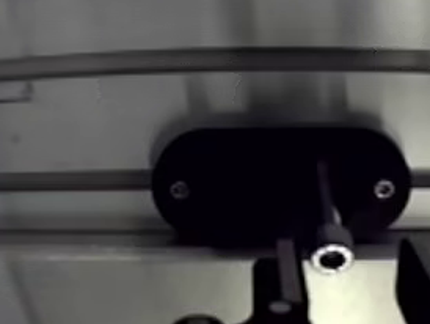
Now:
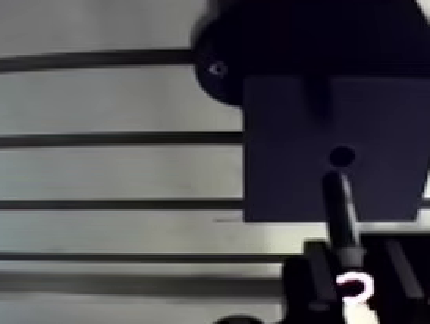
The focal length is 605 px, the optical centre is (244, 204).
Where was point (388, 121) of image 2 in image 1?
out of view
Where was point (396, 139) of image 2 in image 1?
out of view
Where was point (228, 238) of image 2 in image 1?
[12, 140]
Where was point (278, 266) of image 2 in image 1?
[90, 201]
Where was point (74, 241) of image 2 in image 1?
out of view
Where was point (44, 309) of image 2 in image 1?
out of view
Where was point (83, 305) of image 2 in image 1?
out of view
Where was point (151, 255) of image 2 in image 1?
out of view
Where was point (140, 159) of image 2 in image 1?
out of view
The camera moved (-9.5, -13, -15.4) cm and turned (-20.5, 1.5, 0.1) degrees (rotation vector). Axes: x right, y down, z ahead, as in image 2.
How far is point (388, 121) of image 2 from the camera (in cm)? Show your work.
Match in image 1: out of view, so can't triangulate
Depth by eye ≈ 21.3 cm
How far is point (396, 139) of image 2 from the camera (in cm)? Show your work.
Match in image 1: out of view, so can't triangulate
Depth by eye ≈ 21.9 cm
